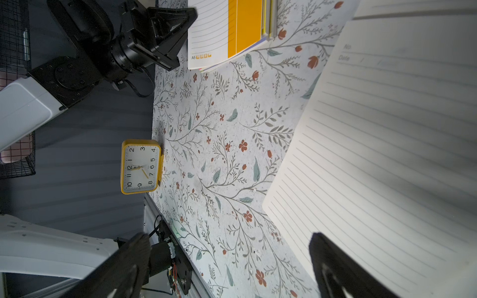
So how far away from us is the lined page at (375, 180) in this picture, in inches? 5 in from the camera.
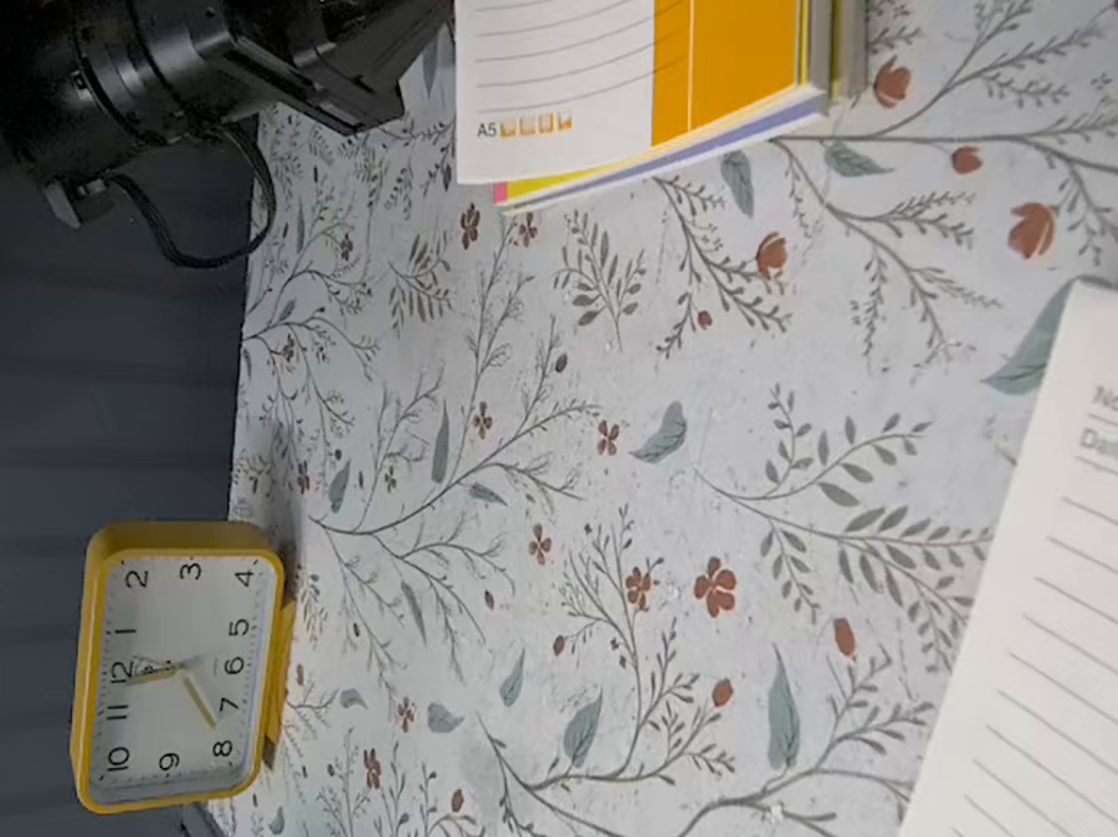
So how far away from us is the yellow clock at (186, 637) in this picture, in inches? 21 in from the camera.
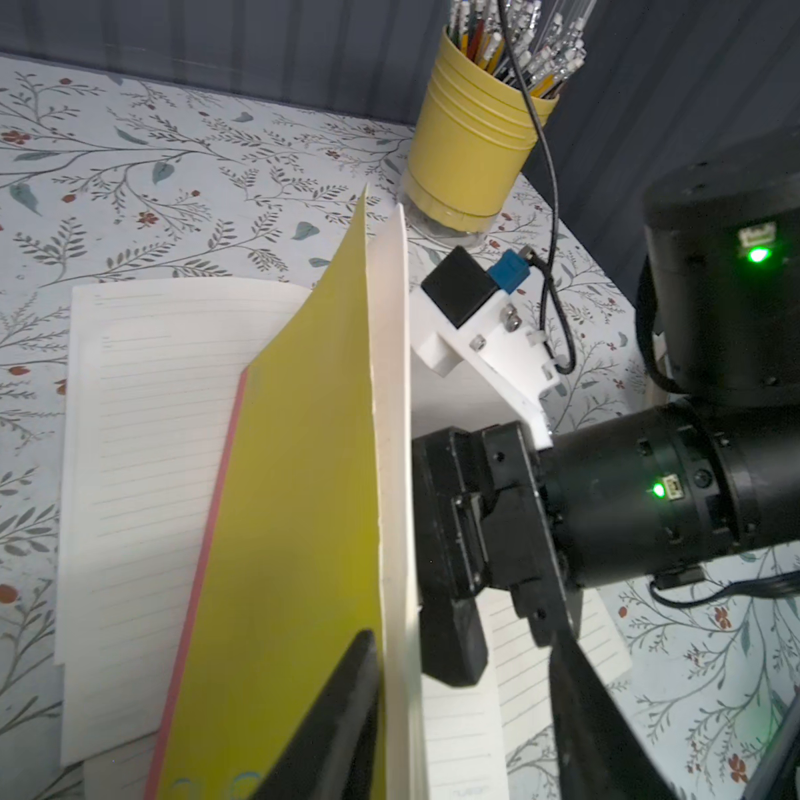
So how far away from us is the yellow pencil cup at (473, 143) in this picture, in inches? 16 in from the camera.
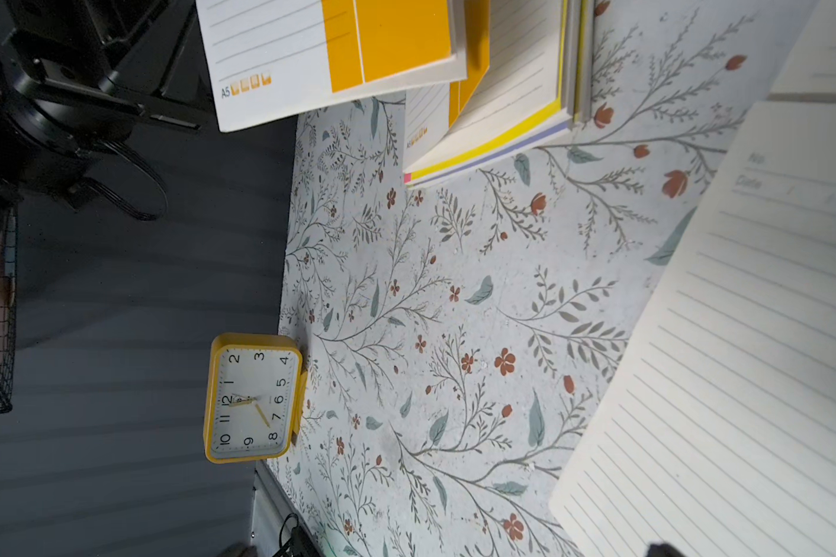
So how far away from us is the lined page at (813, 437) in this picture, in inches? 6 in from the camera.
